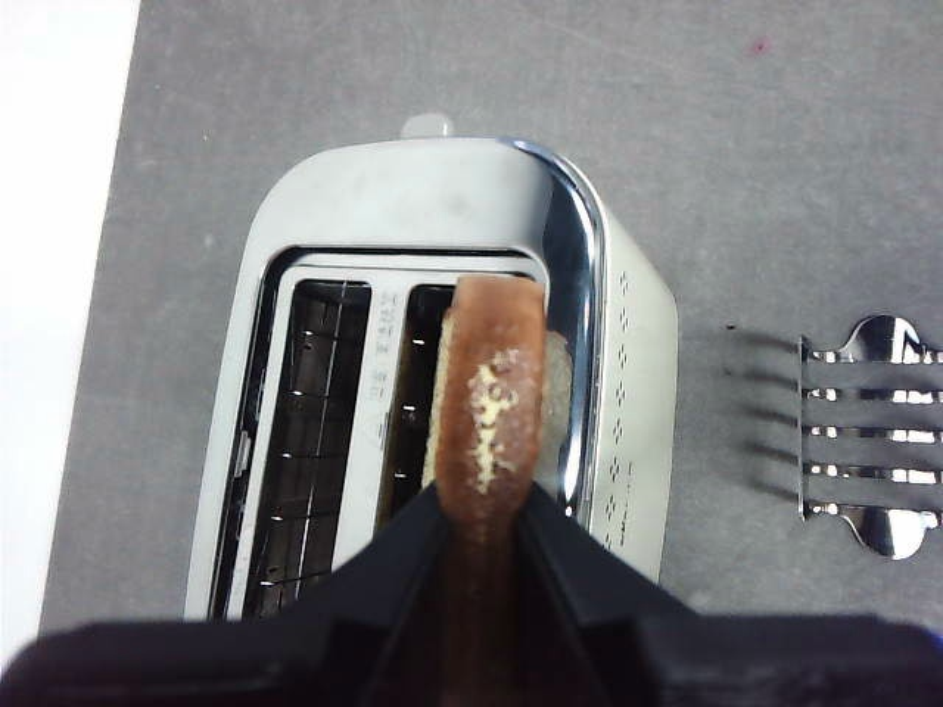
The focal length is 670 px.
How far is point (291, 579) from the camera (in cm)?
27.6
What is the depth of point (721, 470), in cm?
35.9
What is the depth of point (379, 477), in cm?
23.9
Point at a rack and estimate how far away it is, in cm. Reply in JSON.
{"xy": [871, 436], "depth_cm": 33.1}
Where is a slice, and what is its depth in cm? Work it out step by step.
Location: (488, 399)
Endpoints: (437, 489), (527, 494)
Span in pixels = sqrt((527 - 437)^2 + (494 - 489)^2) = 90 px
True span: about 1.4 cm
Depth = focal length * true span / span in pixels = 670 * 1.4 / 90 = 10.4 cm
